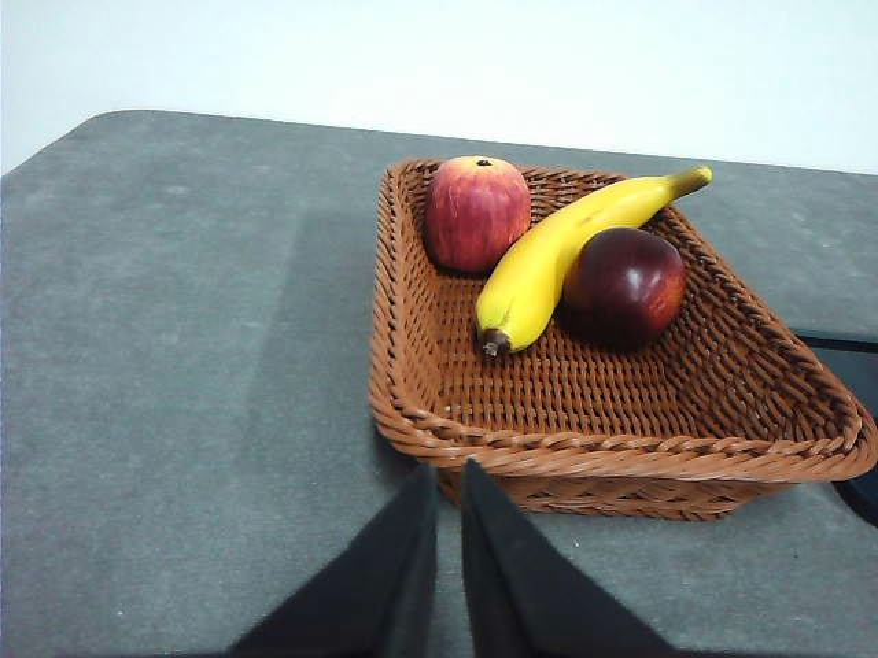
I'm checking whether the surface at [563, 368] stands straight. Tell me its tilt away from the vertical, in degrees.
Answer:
approx. 89 deg
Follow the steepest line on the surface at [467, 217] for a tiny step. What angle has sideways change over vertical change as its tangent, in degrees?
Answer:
approx. 12 deg
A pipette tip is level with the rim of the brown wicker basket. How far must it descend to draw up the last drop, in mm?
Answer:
approx. 54 millimetres
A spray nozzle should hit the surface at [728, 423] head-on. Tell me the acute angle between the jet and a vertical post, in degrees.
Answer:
approx. 65 deg
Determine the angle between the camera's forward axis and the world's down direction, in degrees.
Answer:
approx. 57 deg
